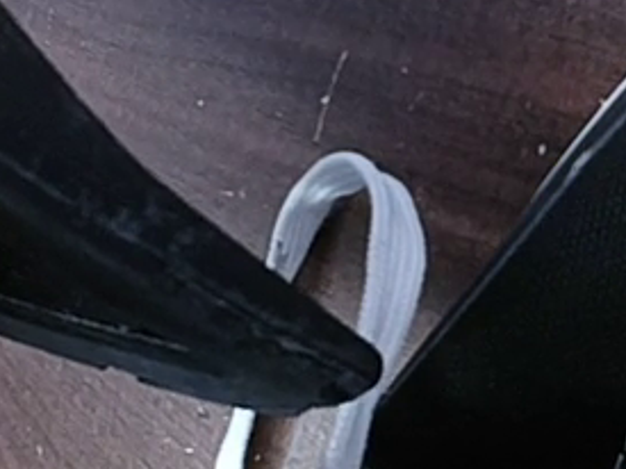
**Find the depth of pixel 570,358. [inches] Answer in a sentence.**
The range from the camera to pixel 570,358 is 3.6 in.

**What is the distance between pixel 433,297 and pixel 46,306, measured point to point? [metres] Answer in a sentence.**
The Euclidean distance from pixel 433,297 to pixel 46,306 measures 0.067 m.

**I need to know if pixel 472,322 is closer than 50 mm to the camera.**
no

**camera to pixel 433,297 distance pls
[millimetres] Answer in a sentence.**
Pixel 433,297 sits 133 mm from the camera.

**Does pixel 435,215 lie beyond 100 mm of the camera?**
yes

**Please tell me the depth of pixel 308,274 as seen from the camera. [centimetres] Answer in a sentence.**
Measured from the camera, pixel 308,274 is 15.0 cm away.

